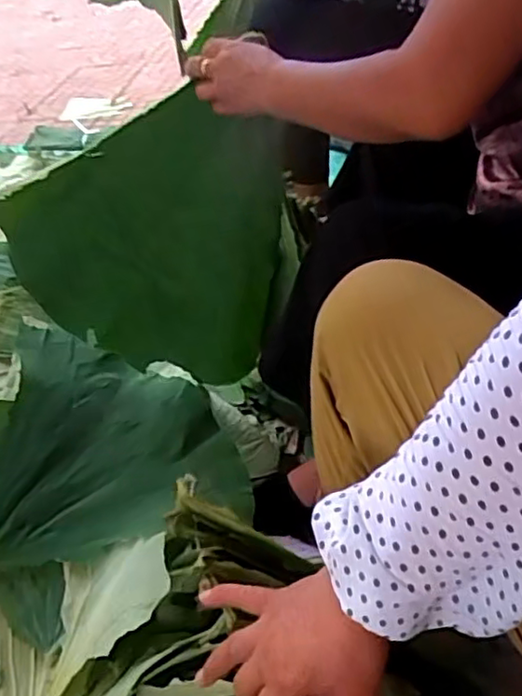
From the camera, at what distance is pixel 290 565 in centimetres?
60.2

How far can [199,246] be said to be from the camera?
0.91 m

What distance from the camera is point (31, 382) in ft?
2.94

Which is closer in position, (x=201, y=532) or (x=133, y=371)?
(x=201, y=532)

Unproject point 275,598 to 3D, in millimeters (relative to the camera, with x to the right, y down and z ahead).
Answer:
(11, 196, 493)

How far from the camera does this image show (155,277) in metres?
0.92

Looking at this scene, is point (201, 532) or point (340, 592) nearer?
point (340, 592)

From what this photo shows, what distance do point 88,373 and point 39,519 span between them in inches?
9.51

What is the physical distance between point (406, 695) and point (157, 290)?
60.7 centimetres

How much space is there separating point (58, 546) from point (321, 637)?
467 millimetres

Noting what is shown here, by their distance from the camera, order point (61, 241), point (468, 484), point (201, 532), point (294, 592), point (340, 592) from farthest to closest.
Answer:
point (61, 241) > point (201, 532) > point (294, 592) > point (340, 592) > point (468, 484)

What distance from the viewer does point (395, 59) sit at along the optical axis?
61.7cm

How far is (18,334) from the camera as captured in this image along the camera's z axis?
3.262 feet

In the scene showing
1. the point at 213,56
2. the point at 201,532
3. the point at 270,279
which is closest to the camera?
the point at 201,532

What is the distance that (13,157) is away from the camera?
2245 millimetres

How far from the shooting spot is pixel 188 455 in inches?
35.98

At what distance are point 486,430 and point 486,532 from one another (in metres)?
0.07

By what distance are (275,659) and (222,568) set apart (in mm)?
127

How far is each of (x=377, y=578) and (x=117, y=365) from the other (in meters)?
0.68

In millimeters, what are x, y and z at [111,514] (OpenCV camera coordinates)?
(-197, 221, 843)

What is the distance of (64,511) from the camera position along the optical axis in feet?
2.71

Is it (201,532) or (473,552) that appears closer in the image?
(473,552)

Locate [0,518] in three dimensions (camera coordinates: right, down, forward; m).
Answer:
(-0.322, 0.211, 0.792)
